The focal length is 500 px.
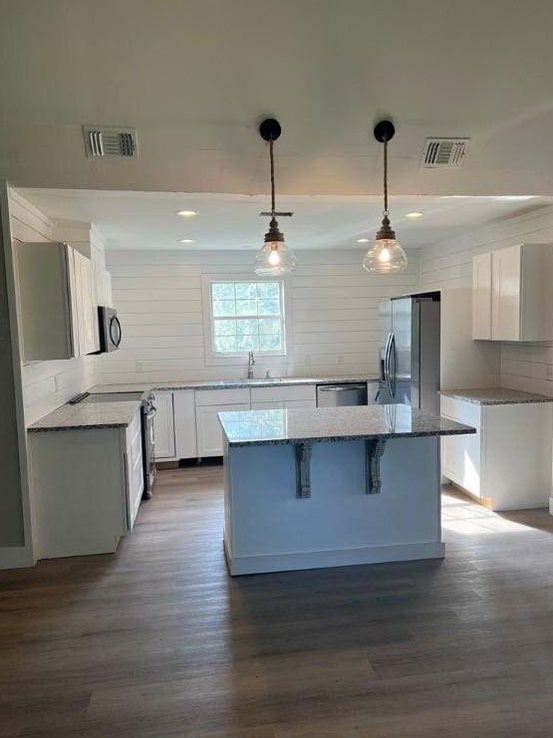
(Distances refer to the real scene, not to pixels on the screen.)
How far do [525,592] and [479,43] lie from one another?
2.93 meters

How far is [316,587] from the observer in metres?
2.93

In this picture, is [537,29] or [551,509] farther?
[551,509]

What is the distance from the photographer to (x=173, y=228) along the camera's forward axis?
4674 mm

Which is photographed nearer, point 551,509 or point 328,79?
point 328,79

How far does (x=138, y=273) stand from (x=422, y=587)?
4.61 meters

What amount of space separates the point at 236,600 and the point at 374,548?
0.96 m

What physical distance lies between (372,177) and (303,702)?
2876 millimetres

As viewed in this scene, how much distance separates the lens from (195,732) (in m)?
1.88

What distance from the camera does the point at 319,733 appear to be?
6.11ft

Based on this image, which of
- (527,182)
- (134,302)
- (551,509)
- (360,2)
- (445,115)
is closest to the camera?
(360,2)

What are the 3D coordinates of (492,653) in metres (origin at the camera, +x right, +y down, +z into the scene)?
(0.99, 1.31, 2.28)

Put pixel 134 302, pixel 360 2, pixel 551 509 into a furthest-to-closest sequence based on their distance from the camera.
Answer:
pixel 134 302 → pixel 551 509 → pixel 360 2

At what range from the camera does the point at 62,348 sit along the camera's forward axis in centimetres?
332

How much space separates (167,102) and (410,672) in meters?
3.00

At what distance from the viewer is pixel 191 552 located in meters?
3.44

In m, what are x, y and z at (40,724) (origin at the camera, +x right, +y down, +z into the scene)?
(-0.93, 1.40, 1.96)

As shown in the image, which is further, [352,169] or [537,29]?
[352,169]

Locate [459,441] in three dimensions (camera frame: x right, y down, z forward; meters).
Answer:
(1.60, 0.64, 4.36)

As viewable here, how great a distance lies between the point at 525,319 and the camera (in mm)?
3928

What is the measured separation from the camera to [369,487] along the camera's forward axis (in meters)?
3.18

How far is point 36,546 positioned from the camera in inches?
132

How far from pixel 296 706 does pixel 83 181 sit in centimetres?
294
